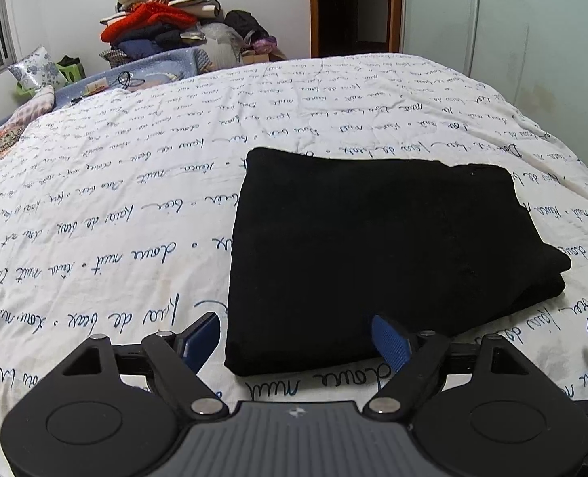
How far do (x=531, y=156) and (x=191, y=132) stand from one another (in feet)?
1.669

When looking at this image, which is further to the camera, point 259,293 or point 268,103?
point 268,103

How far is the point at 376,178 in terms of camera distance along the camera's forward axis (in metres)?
0.286

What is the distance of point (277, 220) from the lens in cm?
25.6

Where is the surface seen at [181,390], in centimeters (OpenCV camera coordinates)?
(-2.8, 3.7, 6.4)

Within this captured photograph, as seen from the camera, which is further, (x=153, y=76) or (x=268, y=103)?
(x=153, y=76)

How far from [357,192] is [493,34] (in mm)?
976

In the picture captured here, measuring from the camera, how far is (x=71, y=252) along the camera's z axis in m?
0.257

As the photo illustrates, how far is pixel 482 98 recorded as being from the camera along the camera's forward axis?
46.3cm

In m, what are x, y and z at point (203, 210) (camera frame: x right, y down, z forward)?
(-0.090, -0.028, 0.289)

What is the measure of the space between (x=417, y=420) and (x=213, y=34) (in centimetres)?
246.3

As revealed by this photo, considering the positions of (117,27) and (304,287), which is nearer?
(304,287)

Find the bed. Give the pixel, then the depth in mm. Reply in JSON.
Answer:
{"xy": [110, 226], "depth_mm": 280}

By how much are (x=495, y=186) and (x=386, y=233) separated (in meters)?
0.148

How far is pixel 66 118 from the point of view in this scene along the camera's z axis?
2.007 feet

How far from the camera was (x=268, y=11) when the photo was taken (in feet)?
6.876

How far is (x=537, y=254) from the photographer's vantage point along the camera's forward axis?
191 millimetres

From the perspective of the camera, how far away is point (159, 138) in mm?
418
